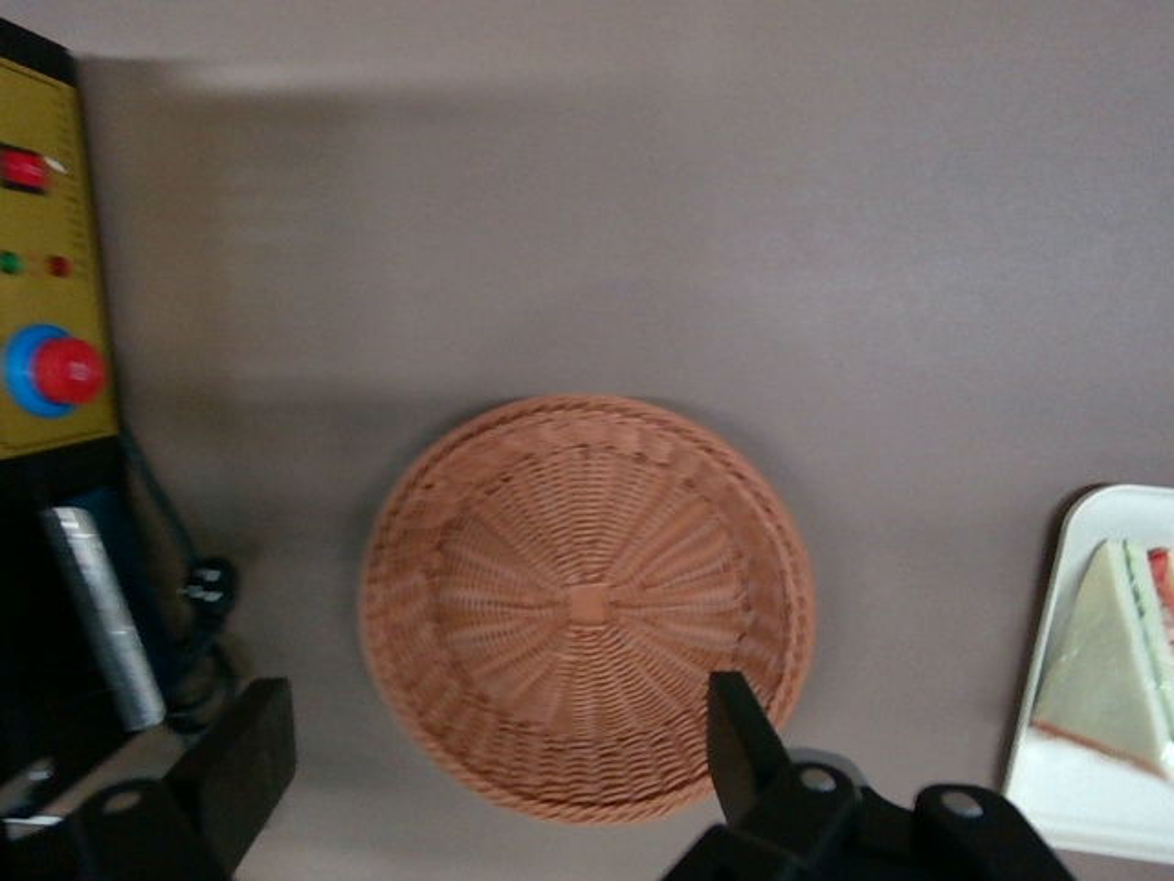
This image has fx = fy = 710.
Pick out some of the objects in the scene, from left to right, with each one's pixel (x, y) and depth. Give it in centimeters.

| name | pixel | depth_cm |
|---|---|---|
| yellow control box | [55, 379] | 43.6 |
| round wicker basket | [553, 591] | 49.8 |
| white rectangular plate | [1079, 799] | 50.2 |
| sandwich | [1107, 687] | 46.3 |

